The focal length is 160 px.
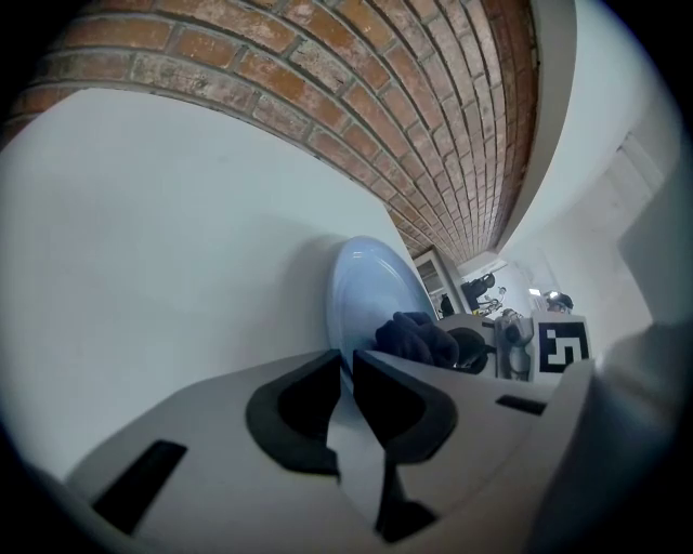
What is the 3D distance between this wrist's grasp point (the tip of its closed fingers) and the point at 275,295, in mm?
81

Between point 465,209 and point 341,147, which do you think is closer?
point 341,147

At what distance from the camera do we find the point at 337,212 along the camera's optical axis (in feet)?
0.93

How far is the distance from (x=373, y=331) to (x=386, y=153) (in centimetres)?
43.2

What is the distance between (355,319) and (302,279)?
71 mm

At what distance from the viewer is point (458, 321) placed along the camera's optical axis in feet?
0.53

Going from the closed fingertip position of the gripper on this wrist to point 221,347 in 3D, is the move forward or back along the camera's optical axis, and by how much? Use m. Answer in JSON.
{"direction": "back", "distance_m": 0.021}

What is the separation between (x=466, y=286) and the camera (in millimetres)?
1360

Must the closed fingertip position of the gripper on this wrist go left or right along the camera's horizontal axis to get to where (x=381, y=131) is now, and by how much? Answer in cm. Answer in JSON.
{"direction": "right", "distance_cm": 7.8}

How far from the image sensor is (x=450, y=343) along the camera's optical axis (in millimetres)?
123

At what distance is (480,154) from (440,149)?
0.682ft

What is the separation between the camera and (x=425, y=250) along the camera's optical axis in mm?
1125

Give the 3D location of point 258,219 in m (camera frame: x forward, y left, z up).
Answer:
(0.156, 0.091, 0.057)

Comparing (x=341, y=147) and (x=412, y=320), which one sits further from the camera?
(x=341, y=147)

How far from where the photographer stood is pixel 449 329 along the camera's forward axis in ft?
0.53

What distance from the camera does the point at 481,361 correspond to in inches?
4.96

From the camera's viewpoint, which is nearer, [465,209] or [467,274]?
[465,209]

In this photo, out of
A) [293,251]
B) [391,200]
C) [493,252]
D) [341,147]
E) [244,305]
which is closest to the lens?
[244,305]

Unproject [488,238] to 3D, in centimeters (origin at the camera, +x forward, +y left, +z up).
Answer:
(141.4, -154.0, 37.4)

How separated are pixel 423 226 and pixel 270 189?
2.647 feet

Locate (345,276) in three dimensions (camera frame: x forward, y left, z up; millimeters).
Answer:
(194, -1, -4)

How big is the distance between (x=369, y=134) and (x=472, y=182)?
0.55 metres

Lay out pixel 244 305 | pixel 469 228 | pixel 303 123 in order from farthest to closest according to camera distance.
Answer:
pixel 469 228 → pixel 303 123 → pixel 244 305

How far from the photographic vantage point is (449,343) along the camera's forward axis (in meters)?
0.12

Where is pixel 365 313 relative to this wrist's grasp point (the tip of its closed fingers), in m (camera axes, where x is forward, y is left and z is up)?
(0.081, -0.016, 0.006)

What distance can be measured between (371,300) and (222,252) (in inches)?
6.84

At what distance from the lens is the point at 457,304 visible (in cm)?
94.7
